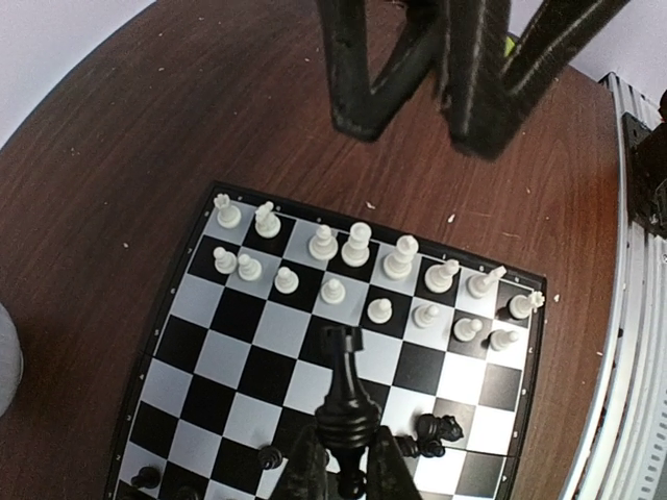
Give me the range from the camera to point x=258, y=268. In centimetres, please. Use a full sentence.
Point x=258, y=268 appears at a camera distance of 23.2 cm.
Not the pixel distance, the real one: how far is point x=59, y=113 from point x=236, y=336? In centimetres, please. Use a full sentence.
A straight line from point x=59, y=113 to point x=236, y=336 would be 36.7 cm long.
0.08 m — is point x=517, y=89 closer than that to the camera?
Yes.
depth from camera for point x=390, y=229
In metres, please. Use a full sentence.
The depth of point x=390, y=229 is 0.256 m.
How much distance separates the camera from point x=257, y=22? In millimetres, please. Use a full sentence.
The depth of point x=257, y=22 is 369 mm.
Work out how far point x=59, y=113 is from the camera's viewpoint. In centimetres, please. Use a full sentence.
Measured from the camera, point x=59, y=113 is 30.5 cm away.
